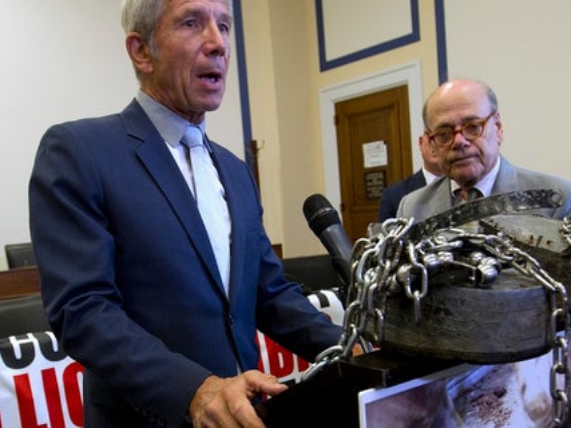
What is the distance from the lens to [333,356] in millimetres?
430

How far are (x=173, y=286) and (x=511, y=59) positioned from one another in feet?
12.8

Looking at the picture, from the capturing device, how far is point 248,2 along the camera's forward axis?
585 centimetres

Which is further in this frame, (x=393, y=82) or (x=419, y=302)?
(x=393, y=82)

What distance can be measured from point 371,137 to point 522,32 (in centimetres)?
159

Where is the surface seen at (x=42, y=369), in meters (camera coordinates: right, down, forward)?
(-0.70, 0.45, 1.67)

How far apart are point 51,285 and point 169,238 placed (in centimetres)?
18

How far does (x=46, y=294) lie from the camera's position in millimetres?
791

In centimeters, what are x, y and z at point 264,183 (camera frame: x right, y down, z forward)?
(-22, -30, 589)

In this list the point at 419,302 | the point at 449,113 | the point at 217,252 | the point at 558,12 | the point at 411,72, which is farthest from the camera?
the point at 411,72

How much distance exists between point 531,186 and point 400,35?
3719 mm

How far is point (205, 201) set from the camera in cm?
98

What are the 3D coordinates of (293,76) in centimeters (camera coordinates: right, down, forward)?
(7, -132, 576)

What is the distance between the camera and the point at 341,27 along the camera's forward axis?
17.8ft

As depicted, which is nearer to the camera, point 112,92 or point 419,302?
point 419,302

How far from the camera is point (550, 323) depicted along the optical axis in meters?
0.40

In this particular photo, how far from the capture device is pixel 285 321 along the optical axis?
1.00 m

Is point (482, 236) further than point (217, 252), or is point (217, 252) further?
point (217, 252)

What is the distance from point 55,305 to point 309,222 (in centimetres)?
47

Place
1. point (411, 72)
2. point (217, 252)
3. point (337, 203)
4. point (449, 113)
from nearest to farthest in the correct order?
point (217, 252) < point (449, 113) < point (411, 72) < point (337, 203)

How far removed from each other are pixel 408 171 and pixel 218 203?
4252mm

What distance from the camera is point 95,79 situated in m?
5.22

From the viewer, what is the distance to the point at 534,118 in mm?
4126
